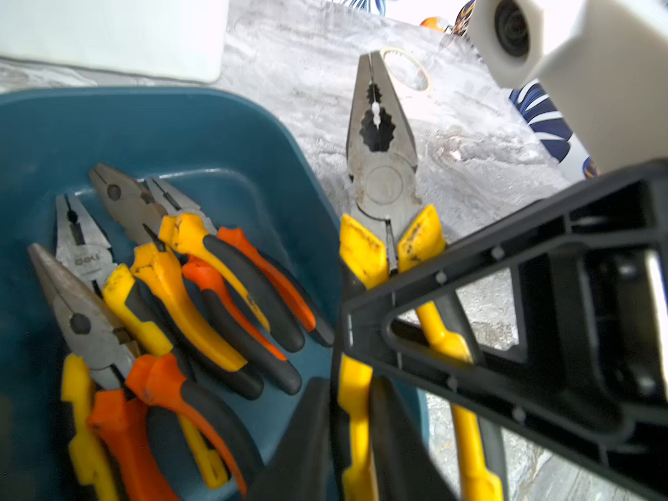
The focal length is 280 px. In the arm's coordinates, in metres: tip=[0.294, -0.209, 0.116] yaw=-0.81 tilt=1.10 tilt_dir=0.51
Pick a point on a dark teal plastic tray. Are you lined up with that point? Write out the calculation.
Dark teal plastic tray: pixel (31, 138)
Going straight down, the gripper lands at: (351, 395)
Error right in the picture ≈ -0.153 m
Error up in the picture ≈ 0.109 m
Picture right, in the arm's axes = (cos(yaw), sin(yaw)) = (cos(-0.81), sin(-0.81)) = (0.689, -0.724)
Picture up, in the arm's axes = (-sin(yaw), cos(yaw)) = (0.724, 0.689)
Move = error right × picture right + error up × picture up = -0.153 × (0.689, -0.724) + 0.109 × (0.724, 0.689) = (-0.027, 0.186) m
New position = tip + move = (0.294, -0.209) + (-0.027, 0.186) = (0.267, -0.023) m
Distance to move = √((-0.027)² + 0.186²) = 0.188 m
Lined up (within 0.02 m)? 0.188 ≥ 0.02, so no
